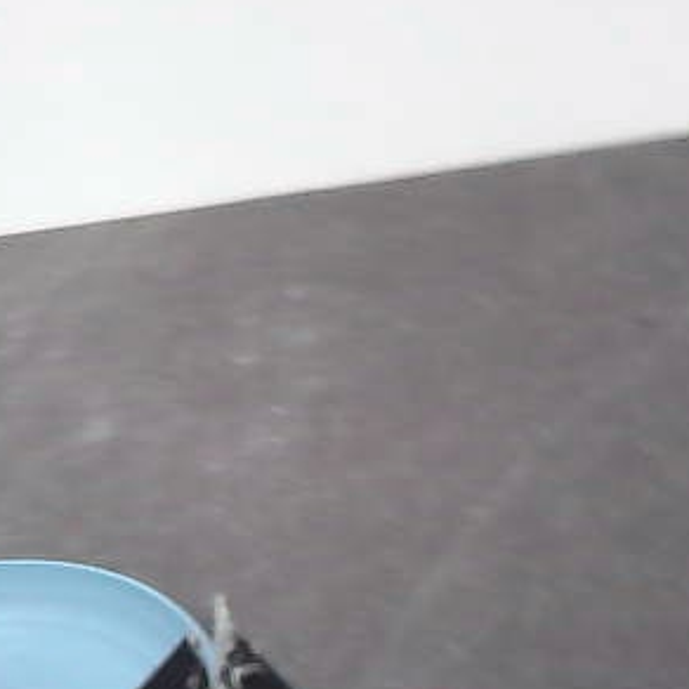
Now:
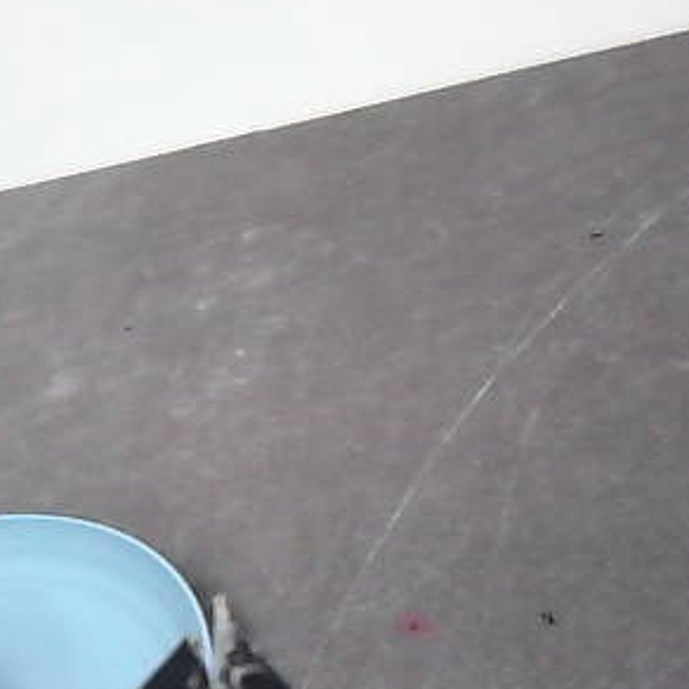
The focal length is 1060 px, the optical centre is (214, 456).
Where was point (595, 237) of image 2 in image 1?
[644, 323]
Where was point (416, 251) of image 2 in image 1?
[460, 322]
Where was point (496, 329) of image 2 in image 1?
[537, 408]
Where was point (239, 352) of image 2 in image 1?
[276, 411]
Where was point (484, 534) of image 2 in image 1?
[514, 619]
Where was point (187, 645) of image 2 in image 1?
on the gripper
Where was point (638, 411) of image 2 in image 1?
[677, 505]
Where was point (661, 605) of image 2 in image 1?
out of view
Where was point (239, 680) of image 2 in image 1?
on the gripper
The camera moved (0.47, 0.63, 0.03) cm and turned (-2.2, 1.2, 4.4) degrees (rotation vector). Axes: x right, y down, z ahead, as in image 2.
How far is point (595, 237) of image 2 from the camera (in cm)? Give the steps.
Same point in image 1: (644, 323)
Lens distortion: small
Without the rotation = (644, 323) rotated by (2.2, -1.2, -4.4) degrees = (608, 251)
Parallax in y = 251 - 237 = 14 px
Pixels from centre = 251 - 456 = -205 px
Depth = (focal length * move down - pixels from centre * move ahead) / parallax = (1060 * 0.63 - (-205) * 0.03) / 14 = (667.8 - (-6.15)) / 14 = 673.95 / 14 = 48.1 cm
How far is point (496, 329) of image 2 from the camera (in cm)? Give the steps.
Same point in image 1: (537, 408)
Lens distortion: small
Without the rotation = (537, 408) rotated by (2.2, -1.2, -4.4) degrees = (508, 344)
Parallax in y = 344 - 329 = 15 px
Pixels from centre = 344 - 456 = -112 px
Depth = (focal length * move down - pixels from centre * move ahead) / parallax = (1060 * 0.63 - (-112) * 0.03) / 15 = (667.8 - (-3.36)) / 15 = 671.16 / 15 = 44.7 cm
